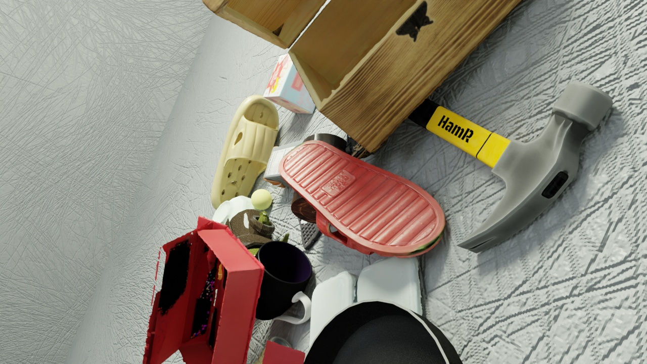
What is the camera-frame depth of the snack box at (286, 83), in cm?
90.1
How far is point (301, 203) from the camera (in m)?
0.641
